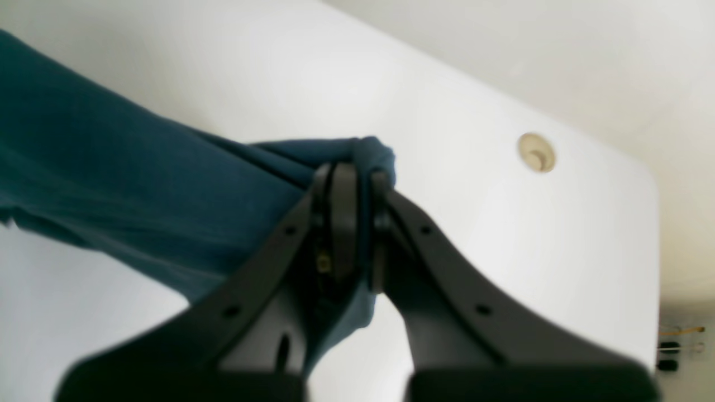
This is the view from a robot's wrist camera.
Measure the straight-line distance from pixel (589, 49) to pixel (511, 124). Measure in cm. 13.8 centimetres
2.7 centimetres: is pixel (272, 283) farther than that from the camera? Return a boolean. true
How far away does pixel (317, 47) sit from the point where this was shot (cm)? 43.4 centimetres
